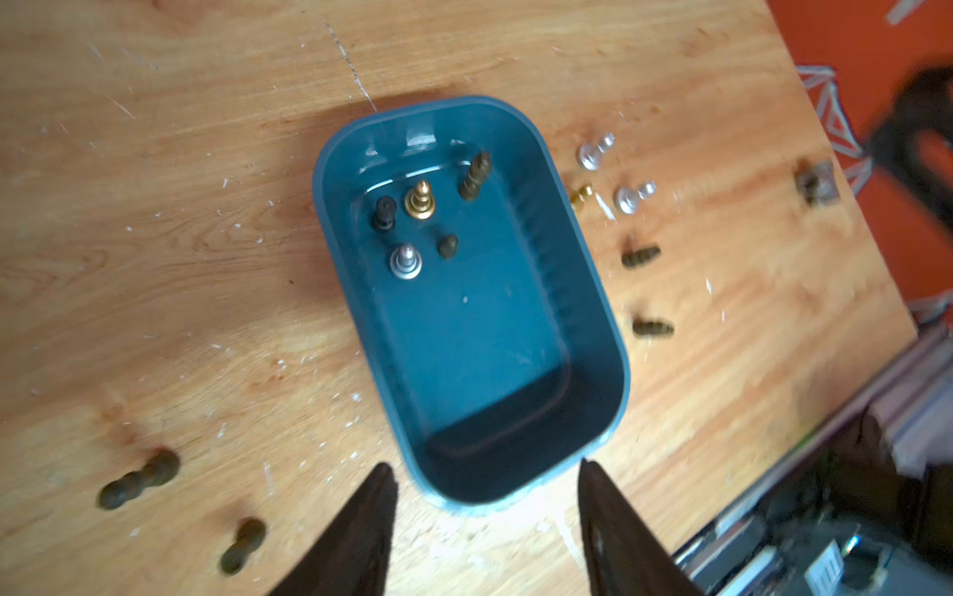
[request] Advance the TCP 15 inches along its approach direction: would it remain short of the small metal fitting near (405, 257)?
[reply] No
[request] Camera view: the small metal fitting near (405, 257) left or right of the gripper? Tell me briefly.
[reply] Compared with the jaws, the small metal fitting near (405, 257) is off to the left.
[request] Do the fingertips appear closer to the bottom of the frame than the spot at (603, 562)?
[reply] No.
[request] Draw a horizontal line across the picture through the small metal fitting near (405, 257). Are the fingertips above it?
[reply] No.
